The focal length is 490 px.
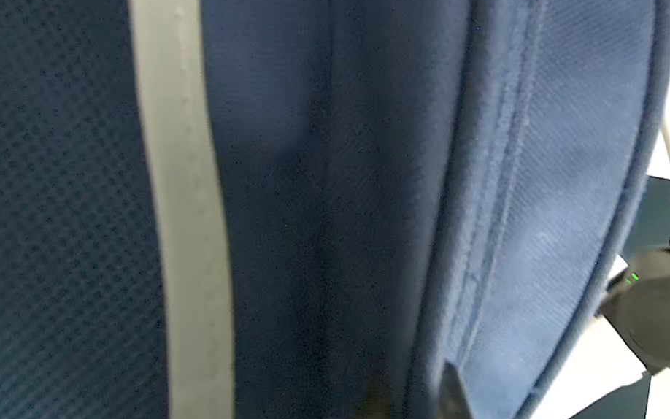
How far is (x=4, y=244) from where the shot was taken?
0.080 m

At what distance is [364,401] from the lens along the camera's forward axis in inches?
3.59

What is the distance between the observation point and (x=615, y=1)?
0.240 ft

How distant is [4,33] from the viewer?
0.070 m

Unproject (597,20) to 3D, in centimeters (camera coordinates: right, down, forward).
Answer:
(4.5, -3.0, 7.4)

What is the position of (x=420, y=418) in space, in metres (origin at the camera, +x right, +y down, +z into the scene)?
(0.014, 0.029, 0.080)

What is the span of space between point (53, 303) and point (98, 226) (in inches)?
0.51

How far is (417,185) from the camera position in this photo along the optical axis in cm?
7.4

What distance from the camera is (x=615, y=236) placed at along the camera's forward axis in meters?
0.097

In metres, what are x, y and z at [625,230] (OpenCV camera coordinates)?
(0.061, 0.004, 0.097)

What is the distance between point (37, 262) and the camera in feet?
0.269

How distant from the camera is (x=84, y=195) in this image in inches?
3.11

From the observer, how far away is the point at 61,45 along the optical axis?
0.071 metres
